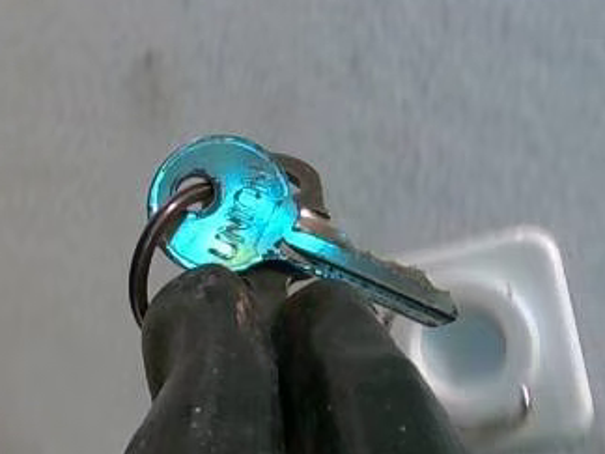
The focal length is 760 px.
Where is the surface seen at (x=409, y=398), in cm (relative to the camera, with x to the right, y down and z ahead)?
(1.0, 1.6, 7.1)

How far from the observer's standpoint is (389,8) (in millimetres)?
182

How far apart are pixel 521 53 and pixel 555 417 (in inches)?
2.95

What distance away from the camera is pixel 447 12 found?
0.574ft

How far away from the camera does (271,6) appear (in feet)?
0.647

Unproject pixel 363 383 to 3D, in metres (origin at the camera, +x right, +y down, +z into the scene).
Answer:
(0.006, 0.015, 0.072)

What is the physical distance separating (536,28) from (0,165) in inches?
6.45

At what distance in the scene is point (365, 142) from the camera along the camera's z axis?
18.0 centimetres

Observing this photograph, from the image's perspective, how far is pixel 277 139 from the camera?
0.191 meters

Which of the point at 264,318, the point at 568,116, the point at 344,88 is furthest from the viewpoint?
the point at 344,88

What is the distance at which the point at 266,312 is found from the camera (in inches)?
3.89

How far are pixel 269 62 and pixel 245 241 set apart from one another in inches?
3.92

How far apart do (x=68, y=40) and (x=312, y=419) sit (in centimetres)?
19.0

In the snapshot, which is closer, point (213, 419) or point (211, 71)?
point (213, 419)

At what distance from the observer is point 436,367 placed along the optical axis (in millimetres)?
155

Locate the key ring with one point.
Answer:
[142, 256]

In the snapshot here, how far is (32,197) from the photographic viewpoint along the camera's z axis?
0.229m

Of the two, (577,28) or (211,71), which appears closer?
(577,28)
